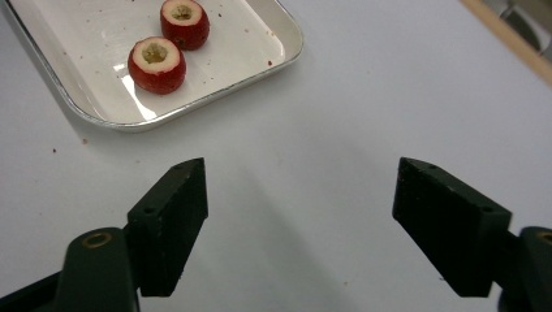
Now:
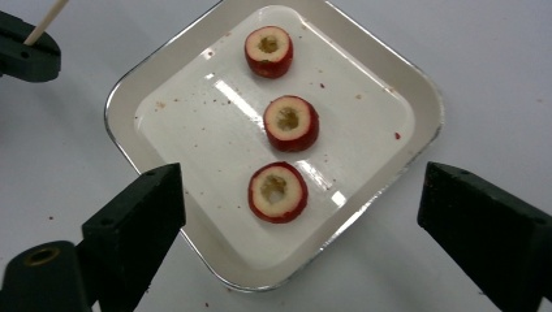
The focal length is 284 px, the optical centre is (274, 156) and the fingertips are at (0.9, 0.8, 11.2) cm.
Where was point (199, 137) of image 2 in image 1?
[94, 15]
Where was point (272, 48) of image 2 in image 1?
out of view
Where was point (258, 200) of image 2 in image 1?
[137, 57]
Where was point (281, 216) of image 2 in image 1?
[156, 74]
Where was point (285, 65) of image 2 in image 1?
out of view
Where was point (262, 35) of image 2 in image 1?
out of view
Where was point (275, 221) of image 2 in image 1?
[150, 86]
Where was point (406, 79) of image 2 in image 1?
[282, 25]
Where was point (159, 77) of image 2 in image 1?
out of view
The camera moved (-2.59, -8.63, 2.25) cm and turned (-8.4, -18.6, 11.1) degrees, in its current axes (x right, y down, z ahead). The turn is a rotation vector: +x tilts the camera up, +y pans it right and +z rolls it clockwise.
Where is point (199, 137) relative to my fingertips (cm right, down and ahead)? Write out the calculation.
Same point in image 1: (94, 15)
Lens distortion: small
With the camera's turn undone = (94, 15) rotated by (8.4, 18.6, -11.1) degrees = (172, 13)
Disparity in y = 13 - 137 = -124 px
Pixels from centre = 13 - 156 = -143 px
Depth = (focal length × move down - pixels from centre × move ahead) / disparity = (284 × (-8.63) - (-143) × 2.25) / (-124) = (-2450.92 - (-321.75)) / (-124) = -2129.17 / (-124) = 17.2 cm
Right of the camera = (x - centre x) × depth / focal length = (199 - 274) × 17.2 / 284 = -4.5 cm
Down from the camera = (y - centre y) × depth / focal length = (137 - 156) × 17.2 / 284 = -1.2 cm
Offset = (right, down, depth) - fingertips = (-4.5, -1.2, 17.2) - (0.9, 0.8, 11.2) = (-5.4, -2.0, 6.0) cm
Between the fingers? no
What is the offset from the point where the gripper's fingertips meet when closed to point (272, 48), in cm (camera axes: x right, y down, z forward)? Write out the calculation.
Same point in image 1: out of view, so can't triangulate
Depth by eye ≈ 16.9 cm
Right of the camera = (x - centre x) × depth / focal length = (272 - 274) × 16.9 / 284 = -0.1 cm
Down from the camera = (y - centre y) × depth / focal length = (48 - 156) × 16.9 / 284 = -6.4 cm
Offset = (right, down, depth) - fingertips = (-0.1, -6.4, 16.9) - (0.9, 0.8, 11.2) = (-1.0, -7.2, 5.7) cm
Between the fingers? no
